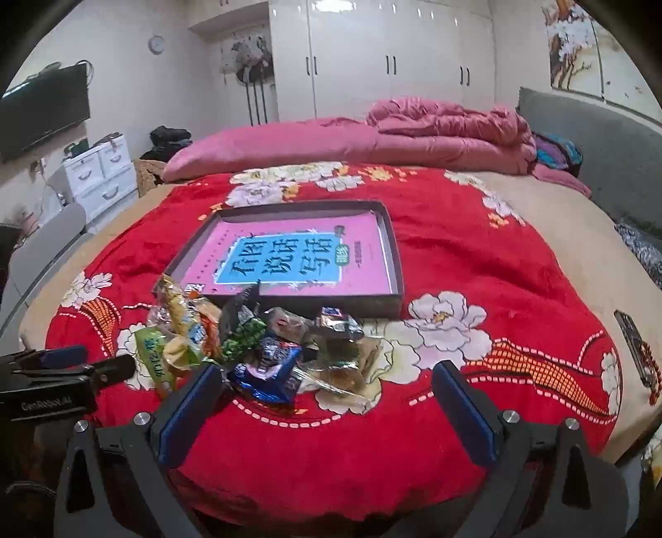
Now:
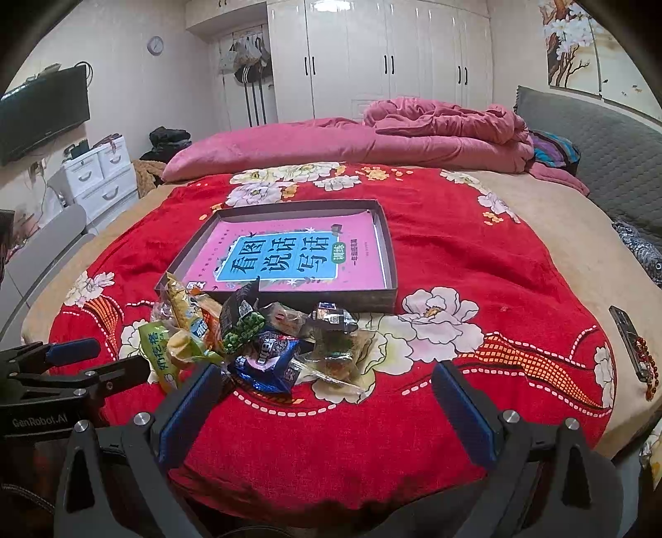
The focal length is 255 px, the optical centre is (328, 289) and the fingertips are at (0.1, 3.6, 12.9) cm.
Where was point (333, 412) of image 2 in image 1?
[337, 423]
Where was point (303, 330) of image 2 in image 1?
[305, 337]
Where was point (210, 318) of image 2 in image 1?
[208, 323]
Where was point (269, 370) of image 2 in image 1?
[270, 379]
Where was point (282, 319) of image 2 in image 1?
[284, 325]
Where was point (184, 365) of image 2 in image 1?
[181, 373]
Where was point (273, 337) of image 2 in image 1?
[275, 344]
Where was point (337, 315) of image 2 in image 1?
[341, 321]
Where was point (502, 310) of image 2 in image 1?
[509, 316]
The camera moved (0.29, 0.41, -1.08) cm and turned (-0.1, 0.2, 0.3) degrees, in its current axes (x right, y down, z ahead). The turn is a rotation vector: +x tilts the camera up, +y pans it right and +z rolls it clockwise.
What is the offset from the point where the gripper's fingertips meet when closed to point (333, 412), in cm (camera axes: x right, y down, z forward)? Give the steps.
Match in image 1: (337, 423)
Lens distortion: too large to triangulate
Depth ~ 19.0 cm
Right of the camera ~ 0.4 cm
Down from the camera ~ 10.0 cm
Offset = (right, down, depth) - fingertips = (0.4, 10.0, 19.0) - (0.1, 3.6, 12.9) = (0.3, 6.4, 6.1) cm
If I closed now, would that point be between the fingertips? no
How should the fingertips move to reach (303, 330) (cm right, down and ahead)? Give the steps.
Match in image 1: (305, 337)
Lens distortion: small
Corrected for the turn = (305, 337) rotated by (0.1, -0.2, -0.3) degrees = (304, 337)
Shift in y = 337 - 330 = 7 px, too small to triangulate
Depth ~ 24.0 cm
Right of the camera = (x - centre x) * depth / focal length = (303 - 328) * 24.0 / 255 = -2.4 cm
Down from the camera = (y - centre y) * depth / focal length = (330 - 289) * 24.0 / 255 = 3.9 cm
Offset = (right, down, depth) - fingertips = (-2.4, 3.9, 24.0) - (0.1, 3.6, 12.9) = (-2.5, 0.3, 11.1) cm
If I closed now, would that point be between the fingertips? no
